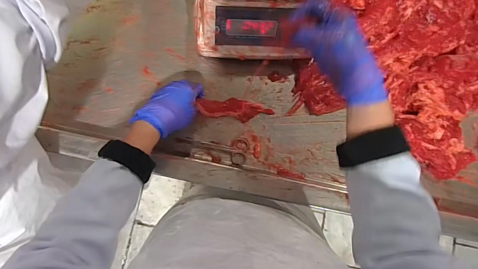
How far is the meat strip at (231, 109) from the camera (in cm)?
57.7
